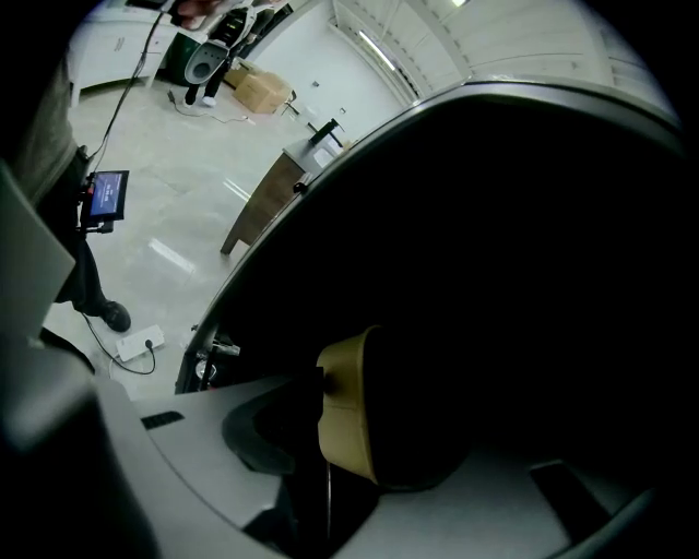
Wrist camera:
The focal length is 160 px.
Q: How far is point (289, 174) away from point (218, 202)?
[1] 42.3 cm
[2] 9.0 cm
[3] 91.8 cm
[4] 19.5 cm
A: [3] 91.8 cm
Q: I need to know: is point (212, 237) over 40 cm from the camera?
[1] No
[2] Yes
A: [2] Yes
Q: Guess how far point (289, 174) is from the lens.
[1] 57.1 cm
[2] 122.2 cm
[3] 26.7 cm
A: [1] 57.1 cm
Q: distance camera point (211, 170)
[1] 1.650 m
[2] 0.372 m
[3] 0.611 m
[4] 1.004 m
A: [4] 1.004 m
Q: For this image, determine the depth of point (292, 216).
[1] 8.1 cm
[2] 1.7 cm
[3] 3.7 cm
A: [1] 8.1 cm
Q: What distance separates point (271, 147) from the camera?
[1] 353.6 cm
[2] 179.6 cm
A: [2] 179.6 cm
